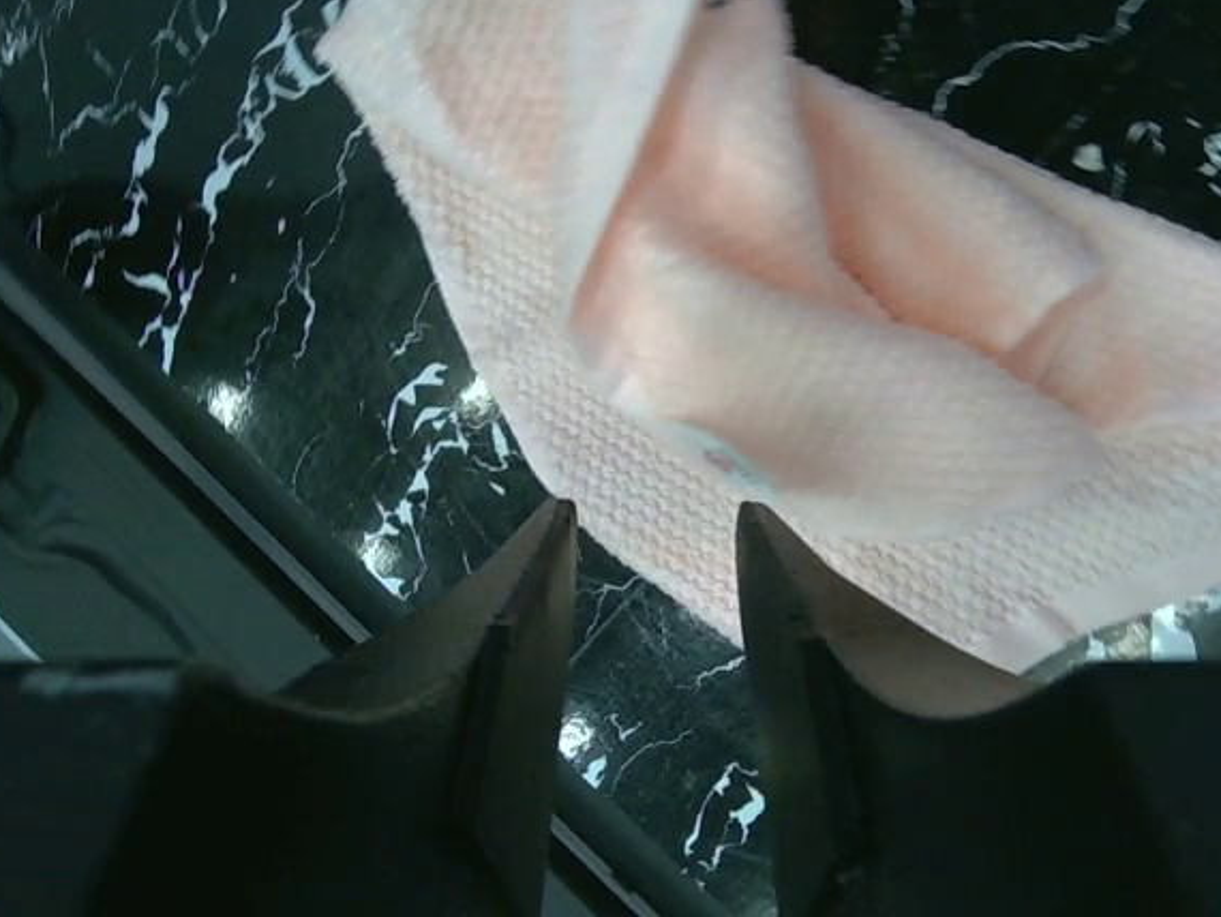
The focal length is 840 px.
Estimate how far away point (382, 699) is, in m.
0.07
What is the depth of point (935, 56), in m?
0.22
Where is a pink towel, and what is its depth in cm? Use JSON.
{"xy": [1044, 414], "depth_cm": 19.8}
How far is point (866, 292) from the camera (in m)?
0.22
